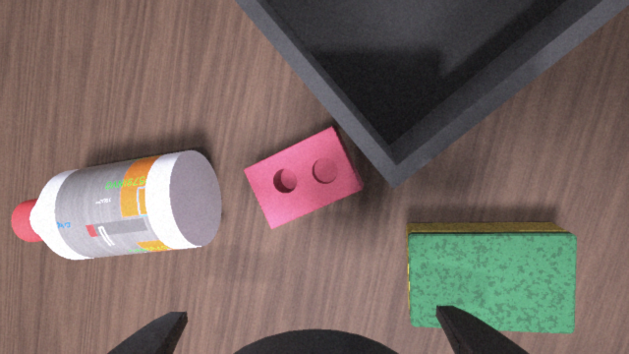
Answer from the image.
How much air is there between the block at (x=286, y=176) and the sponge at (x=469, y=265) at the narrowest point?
3.8 cm

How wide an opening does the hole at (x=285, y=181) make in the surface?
1.6 cm

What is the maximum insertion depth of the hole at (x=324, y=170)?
0.8 cm

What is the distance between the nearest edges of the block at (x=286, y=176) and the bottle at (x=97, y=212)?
2.9 cm

